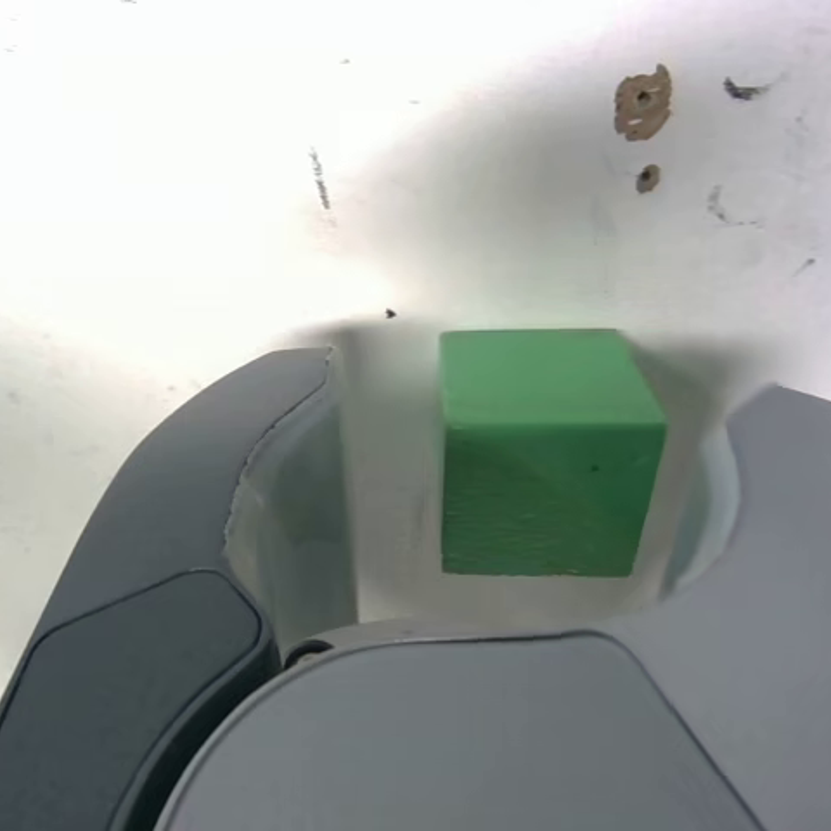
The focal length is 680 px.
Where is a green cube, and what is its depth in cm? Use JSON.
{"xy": [549, 457], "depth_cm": 12.0}
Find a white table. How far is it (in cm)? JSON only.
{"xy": [99, 208], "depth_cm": 15.0}
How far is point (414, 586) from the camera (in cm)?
20.3
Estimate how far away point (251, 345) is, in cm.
16.5
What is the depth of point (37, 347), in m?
0.172
